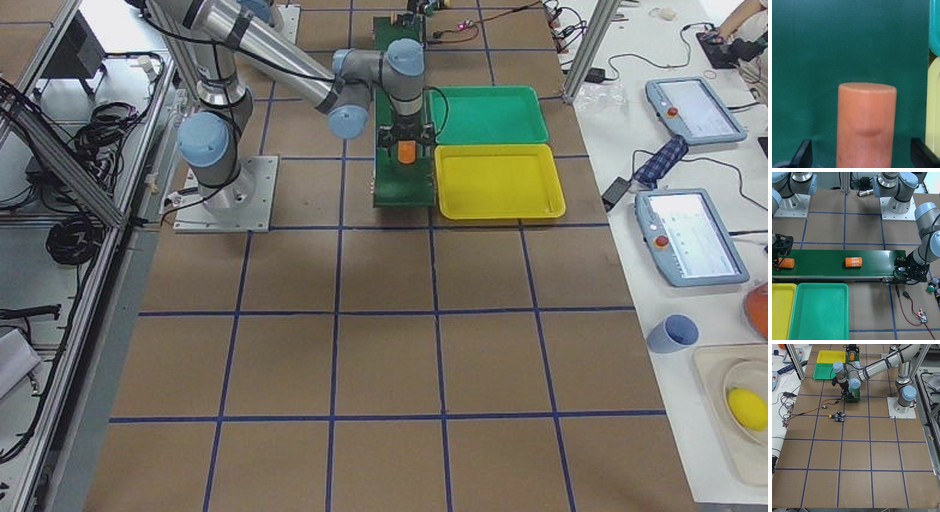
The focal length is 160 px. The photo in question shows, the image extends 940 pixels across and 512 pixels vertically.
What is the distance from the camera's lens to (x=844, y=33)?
5.55 inches

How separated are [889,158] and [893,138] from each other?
0.080ft

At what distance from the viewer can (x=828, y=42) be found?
0.141 m

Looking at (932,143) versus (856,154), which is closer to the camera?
(856,154)

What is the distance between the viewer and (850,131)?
130 mm

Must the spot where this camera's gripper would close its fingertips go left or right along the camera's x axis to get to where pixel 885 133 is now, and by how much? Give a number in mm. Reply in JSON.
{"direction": "right", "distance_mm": 20}

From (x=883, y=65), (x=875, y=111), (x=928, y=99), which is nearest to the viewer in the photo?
(x=875, y=111)

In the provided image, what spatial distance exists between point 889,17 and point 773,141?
0.154 metres

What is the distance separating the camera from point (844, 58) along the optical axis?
14.4 centimetres

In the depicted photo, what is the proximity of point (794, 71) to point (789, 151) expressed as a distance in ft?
0.251

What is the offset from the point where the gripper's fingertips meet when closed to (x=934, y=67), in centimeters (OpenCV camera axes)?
(8.7, -7.7, 3.4)

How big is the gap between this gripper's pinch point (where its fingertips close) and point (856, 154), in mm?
31

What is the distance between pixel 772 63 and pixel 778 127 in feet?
0.192

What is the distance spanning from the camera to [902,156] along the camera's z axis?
163 millimetres

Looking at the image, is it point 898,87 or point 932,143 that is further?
point 932,143

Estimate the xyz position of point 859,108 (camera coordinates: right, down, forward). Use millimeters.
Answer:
(2, 19, 126)

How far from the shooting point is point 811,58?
0.464ft

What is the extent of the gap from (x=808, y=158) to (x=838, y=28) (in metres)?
0.112

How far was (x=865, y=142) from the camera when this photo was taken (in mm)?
129

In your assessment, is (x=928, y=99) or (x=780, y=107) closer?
(x=780, y=107)

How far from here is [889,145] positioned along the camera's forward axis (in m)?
0.139

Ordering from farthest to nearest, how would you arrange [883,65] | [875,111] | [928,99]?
[928,99], [883,65], [875,111]

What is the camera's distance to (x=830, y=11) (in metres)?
0.137

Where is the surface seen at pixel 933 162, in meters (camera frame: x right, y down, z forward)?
(0.052, 0.053, 0.111)

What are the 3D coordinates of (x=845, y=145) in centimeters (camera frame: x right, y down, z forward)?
(-0.9, 5.1, 13.4)

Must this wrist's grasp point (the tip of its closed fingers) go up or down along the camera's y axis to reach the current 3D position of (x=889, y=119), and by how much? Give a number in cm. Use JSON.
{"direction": "up", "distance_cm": 2.9}

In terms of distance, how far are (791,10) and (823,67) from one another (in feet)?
0.177
